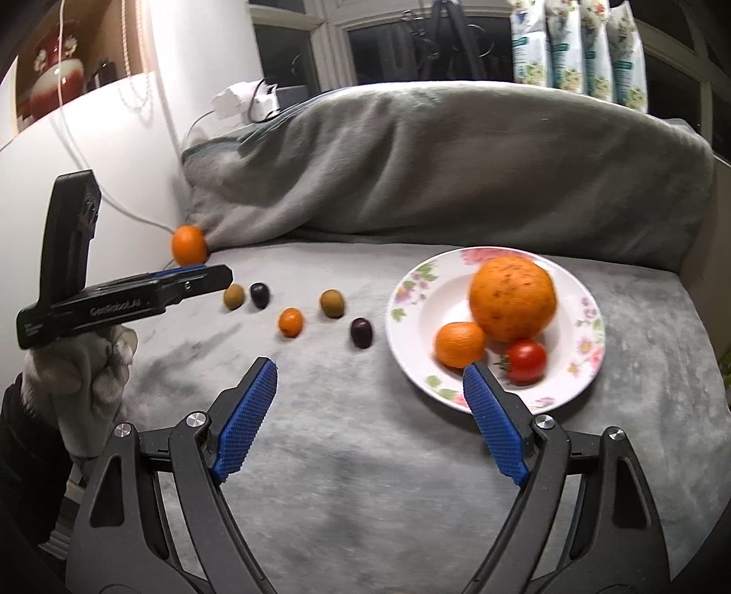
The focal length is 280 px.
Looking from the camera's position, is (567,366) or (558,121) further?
(558,121)

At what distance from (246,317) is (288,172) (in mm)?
200

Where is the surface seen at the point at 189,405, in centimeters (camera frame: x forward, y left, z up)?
(20.1, 16.1, -10.7)

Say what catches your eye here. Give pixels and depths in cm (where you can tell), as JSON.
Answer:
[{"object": "larger orange", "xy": [188, 245], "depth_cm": 38.6}, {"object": "small orange fruit", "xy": [290, 322], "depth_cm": 25.1}, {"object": "mandarin", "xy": [459, 345], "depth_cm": 17.9}, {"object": "cable", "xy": [69, 134]}, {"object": "floral plate", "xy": [414, 302], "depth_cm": 23.5}, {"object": "red tomato", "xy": [527, 361], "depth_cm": 16.0}]

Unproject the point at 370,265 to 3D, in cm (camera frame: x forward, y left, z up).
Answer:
(32.3, -0.4, 2.6)

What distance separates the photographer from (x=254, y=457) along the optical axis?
0.530 ft

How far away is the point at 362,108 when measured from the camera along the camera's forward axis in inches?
10.53

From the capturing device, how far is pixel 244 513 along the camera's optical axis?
0.413ft

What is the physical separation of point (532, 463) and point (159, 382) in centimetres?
31.9

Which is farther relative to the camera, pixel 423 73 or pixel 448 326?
pixel 423 73

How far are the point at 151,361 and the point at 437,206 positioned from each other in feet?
1.252

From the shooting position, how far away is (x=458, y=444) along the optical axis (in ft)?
0.498

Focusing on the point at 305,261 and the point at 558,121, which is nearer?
the point at 558,121

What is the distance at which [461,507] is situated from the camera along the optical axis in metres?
0.118

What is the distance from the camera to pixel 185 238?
1.260 ft

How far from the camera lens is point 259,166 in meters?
0.340

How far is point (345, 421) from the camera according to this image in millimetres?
180

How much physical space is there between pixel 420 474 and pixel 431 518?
3.1 cm
